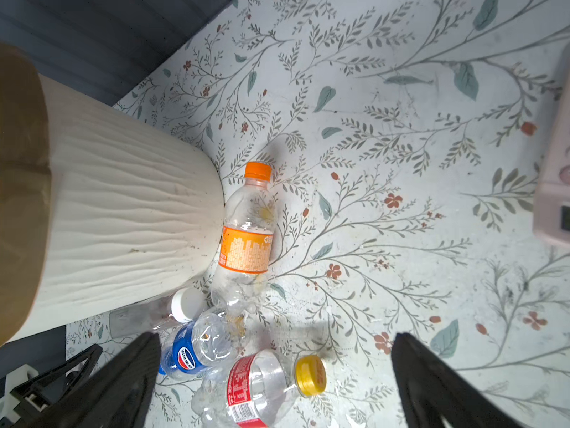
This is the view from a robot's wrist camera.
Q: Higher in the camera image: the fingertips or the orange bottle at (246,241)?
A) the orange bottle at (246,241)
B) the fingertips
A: A
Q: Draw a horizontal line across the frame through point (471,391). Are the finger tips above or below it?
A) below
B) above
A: B
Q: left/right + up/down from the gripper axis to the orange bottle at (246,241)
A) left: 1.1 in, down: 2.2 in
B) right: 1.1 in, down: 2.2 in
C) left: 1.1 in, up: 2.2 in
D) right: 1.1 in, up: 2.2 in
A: A
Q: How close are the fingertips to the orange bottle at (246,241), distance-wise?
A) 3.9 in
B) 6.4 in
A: B
